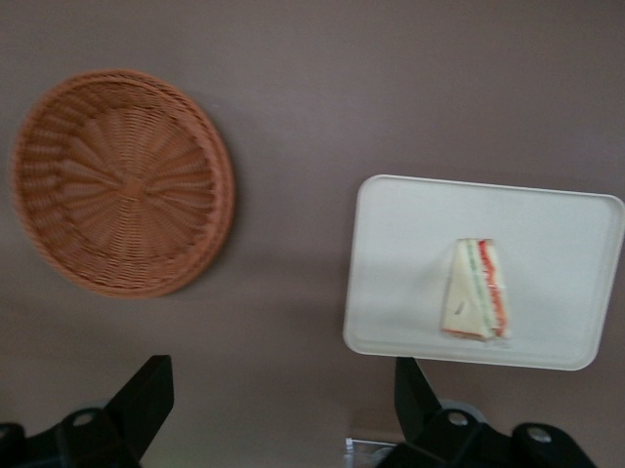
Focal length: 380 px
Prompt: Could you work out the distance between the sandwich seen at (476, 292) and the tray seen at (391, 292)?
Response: 12.4 centimeters

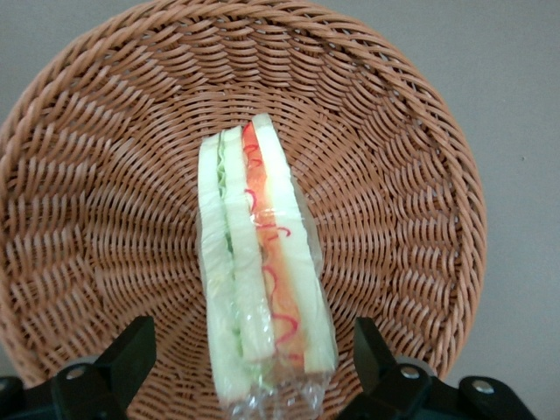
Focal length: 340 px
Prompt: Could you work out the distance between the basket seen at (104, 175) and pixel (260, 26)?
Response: 14.2 centimeters

